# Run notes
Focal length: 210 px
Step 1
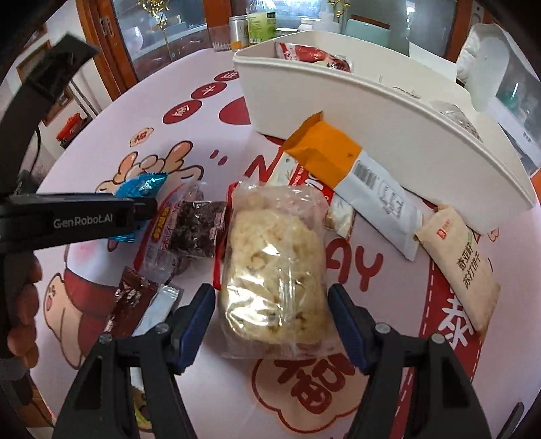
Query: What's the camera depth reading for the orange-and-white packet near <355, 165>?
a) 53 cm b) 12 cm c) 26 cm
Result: b)
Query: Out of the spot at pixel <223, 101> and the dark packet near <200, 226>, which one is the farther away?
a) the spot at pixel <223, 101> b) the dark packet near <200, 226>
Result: a)
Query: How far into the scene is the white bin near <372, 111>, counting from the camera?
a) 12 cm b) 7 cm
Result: a)
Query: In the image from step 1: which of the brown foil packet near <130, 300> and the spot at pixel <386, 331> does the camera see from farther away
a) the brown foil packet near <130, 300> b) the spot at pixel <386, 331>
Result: a)
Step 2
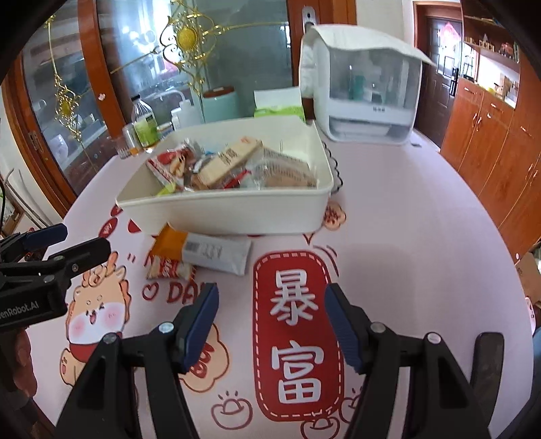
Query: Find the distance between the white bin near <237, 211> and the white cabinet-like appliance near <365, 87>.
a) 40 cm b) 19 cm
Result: a)
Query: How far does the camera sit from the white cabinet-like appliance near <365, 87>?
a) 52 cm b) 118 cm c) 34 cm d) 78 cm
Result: c)
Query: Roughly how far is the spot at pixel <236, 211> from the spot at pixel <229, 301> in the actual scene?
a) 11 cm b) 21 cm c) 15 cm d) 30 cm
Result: a)
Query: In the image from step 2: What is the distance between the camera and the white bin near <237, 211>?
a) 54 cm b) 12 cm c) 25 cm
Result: c)
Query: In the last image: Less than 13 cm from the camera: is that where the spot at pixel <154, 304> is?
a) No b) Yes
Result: a)
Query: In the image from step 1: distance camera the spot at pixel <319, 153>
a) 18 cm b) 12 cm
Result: b)
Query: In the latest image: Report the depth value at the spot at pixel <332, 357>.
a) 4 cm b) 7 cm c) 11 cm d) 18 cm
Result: d)
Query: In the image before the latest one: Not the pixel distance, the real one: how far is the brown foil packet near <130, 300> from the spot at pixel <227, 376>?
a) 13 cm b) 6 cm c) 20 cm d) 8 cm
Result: d)
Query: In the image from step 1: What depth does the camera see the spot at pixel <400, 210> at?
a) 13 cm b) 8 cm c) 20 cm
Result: a)
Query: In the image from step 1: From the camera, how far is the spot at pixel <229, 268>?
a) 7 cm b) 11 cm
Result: b)
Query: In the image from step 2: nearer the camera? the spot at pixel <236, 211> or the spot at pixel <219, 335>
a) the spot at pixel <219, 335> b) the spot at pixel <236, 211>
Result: a)
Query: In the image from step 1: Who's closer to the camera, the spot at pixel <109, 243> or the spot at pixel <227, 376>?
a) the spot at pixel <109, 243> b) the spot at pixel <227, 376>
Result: b)
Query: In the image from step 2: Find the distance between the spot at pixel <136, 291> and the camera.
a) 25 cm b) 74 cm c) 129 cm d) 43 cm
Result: a)
